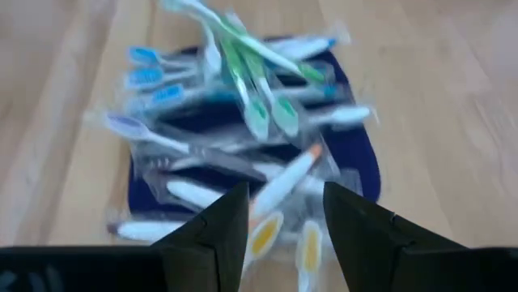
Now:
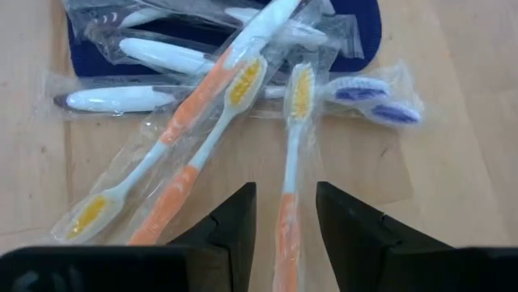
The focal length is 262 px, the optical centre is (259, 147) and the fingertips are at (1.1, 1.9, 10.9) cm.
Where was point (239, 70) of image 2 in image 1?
[260, 221]
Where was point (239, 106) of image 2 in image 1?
[258, 255]
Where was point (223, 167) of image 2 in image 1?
out of view
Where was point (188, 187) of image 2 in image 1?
out of view
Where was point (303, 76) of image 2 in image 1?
[312, 235]
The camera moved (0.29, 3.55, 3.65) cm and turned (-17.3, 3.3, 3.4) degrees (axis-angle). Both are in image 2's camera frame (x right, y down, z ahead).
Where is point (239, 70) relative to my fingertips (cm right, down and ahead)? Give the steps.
Match in image 1: (260, 221)
Lens distortion: small
Without the rotation = (260, 221) rotated by (17.3, -3.3, -3.4) degrees = (247, 140)
Shift in y = 140 - 70 = 70 px
Pixels from centre = 140 - 147 = -7 px
Depth = (focal length * move down - pixels from centre * move ahead) / shift = (262 * 3.55 - (-7) * 3.65) / 70 = (930.1 - (-25.55)) / 70 = 955.65 / 70 = 13.7 cm
Right of the camera = (x - centre x) * depth / focal length = (239 - 259) * 13.7 / 262 = -1.0 cm
Down from the camera = (y - centre y) * depth / focal length = (70 - 147) * 13.7 / 262 = -4.0 cm
From the fingertips = (right, down, depth) - fingertips = (-1.0, -4.0, 13.7) - (1.1, 1.9, 10.9) = (-2.1, -5.9, 2.8) cm
Between the fingers? no
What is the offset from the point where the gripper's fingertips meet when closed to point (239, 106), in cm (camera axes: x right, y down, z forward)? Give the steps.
Match in image 1: (258, 255)
Lens distortion: small
Without the rotation = (258, 255) rotated by (17.3, -3.3, -3.4) degrees = (247, 171)
Shift in y = 171 - 106 = 65 px
Pixels from centre = 171 - 147 = 24 px
Depth = (focal length * move down - pixels from centre * move ahead) / shift = (262 * 3.55 - 24 * 3.65) / 65 = (930.1 - 87.6) / 65 = 842.5 / 65 = 13.0 cm
Right of the camera = (x - centre x) * depth / focal length = (239 - 259) * 13.0 / 262 = -1.0 cm
Down from the camera = (y - centre y) * depth / focal length = (106 - 147) * 13.0 / 262 = -2.0 cm
From the fingertips = (right, down, depth) - fingertips = (-1.0, -2.0, 13.0) - (1.1, 1.9, 10.9) = (-2.1, -3.9, 2.1) cm
Between the fingers? no
